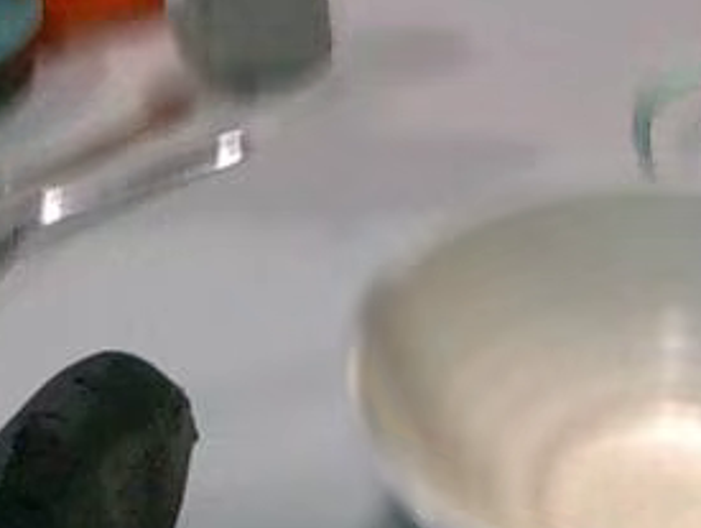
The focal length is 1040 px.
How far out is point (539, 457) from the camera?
0.273 m

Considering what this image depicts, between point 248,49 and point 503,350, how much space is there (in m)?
0.293

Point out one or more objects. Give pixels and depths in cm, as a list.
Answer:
- bowl [684,424]: 27.7 cm

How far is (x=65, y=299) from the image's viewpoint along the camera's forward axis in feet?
1.234

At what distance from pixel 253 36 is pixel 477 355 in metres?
0.295

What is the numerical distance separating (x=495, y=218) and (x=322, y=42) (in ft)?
0.963

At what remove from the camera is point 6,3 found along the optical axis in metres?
0.594

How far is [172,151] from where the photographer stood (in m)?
0.468

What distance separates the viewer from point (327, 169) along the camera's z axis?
44.5 centimetres

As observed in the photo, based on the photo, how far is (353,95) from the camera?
50.7 centimetres

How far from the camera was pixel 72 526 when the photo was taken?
0.075 metres

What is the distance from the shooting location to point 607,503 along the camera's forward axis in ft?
0.853

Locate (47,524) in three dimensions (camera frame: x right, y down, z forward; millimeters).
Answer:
(-20, 18, 72)

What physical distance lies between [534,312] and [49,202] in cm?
23.3

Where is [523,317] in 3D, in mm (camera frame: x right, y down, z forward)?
(48, 15, 283)
